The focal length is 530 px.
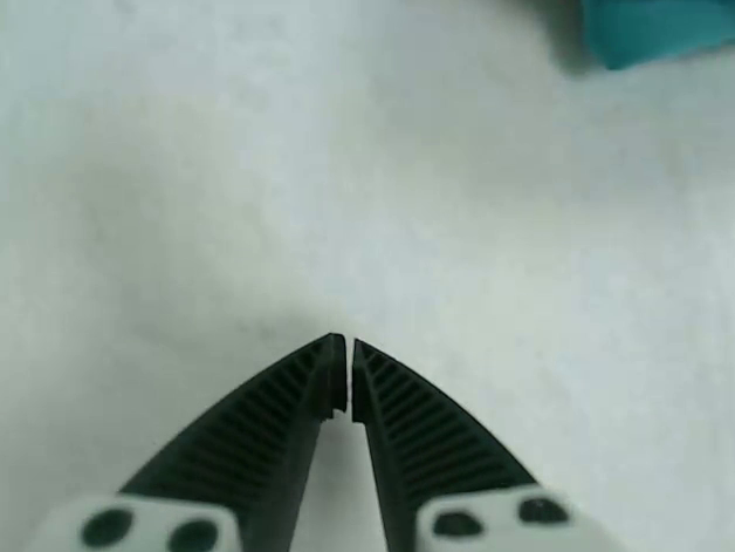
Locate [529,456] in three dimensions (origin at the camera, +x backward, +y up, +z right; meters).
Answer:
(-0.131, -0.045, 0.040)

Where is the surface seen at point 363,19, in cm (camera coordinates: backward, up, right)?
(-15.0, 7.2, -0.1)

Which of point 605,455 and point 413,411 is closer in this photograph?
point 413,411

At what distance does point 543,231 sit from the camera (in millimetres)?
137

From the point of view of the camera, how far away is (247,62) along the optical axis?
0.153 metres

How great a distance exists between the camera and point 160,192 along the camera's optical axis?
15.3cm

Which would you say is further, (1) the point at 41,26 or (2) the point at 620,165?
(1) the point at 41,26

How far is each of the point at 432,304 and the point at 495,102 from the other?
0.057m

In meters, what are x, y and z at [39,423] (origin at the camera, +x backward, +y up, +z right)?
(-0.149, -0.041, -0.092)

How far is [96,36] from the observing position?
0.161m

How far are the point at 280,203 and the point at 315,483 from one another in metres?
0.075

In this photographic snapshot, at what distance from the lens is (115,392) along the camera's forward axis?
14.8 centimetres

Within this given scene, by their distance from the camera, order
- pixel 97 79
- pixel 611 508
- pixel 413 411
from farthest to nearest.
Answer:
pixel 97 79
pixel 611 508
pixel 413 411

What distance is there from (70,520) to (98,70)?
0.442 ft

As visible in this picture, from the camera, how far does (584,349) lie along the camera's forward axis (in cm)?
13.2

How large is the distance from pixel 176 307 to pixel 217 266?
0.016 meters

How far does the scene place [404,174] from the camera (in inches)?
5.65

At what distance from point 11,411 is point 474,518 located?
0.139m

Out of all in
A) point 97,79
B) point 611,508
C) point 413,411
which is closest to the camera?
point 413,411

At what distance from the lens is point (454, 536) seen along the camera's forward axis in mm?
73

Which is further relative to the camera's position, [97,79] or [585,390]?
[97,79]

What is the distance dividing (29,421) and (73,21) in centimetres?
11.9

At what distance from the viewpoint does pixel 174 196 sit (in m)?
0.152
